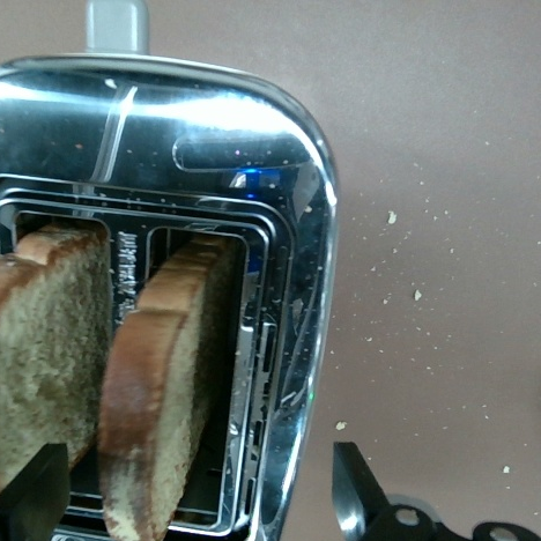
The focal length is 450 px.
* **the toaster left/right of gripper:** left
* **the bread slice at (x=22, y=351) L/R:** left
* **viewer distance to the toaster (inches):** 6
